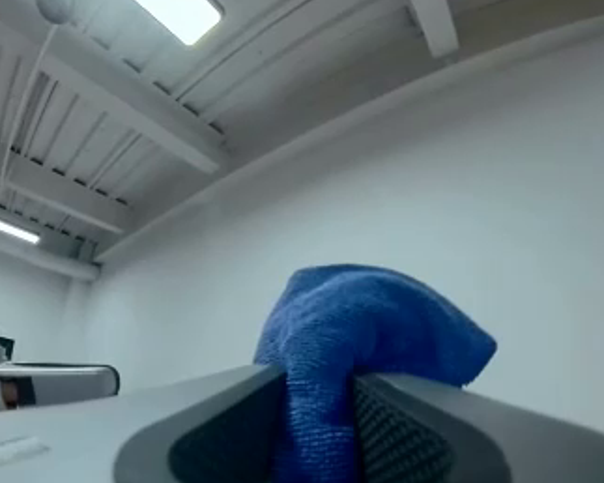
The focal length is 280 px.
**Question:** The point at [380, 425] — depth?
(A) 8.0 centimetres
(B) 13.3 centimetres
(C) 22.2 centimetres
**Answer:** (A) 8.0 centimetres

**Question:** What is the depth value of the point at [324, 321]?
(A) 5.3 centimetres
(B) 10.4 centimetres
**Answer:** (B) 10.4 centimetres

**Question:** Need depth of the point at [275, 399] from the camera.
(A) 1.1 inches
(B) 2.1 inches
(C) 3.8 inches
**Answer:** (C) 3.8 inches

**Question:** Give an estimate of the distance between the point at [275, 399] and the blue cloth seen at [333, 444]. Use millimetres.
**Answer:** 26 millimetres

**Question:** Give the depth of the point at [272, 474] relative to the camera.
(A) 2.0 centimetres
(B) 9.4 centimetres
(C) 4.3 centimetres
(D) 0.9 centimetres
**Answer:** (B) 9.4 centimetres

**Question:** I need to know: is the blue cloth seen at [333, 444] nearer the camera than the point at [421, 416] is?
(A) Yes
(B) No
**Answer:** (B) No

